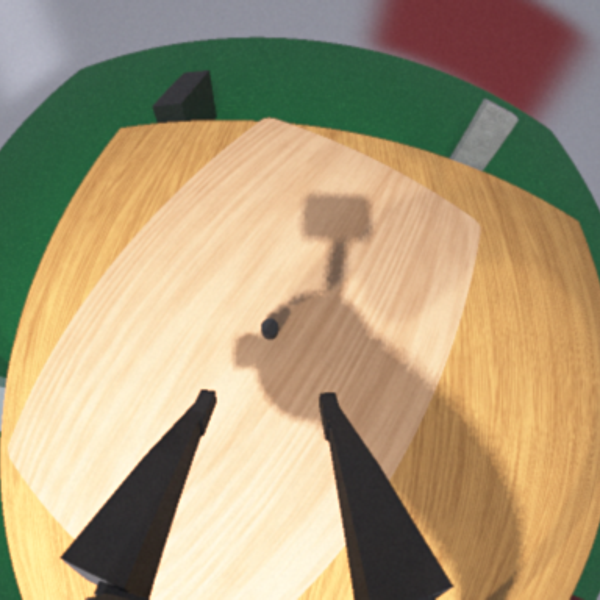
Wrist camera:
- gap fingertips the surface at (x=336, y=147): 38 cm
- fingertip move to the surface at (x=207, y=158): left by 11 cm, up by 21 cm and forward by 27 cm
- the surface at (x=316, y=382) L/R of the fingertips: right
- remaining stroke from the fingertips to the cap: 10 cm
- the surface at (x=316, y=382) offset from the jaw tips along pointing direction: 9 cm
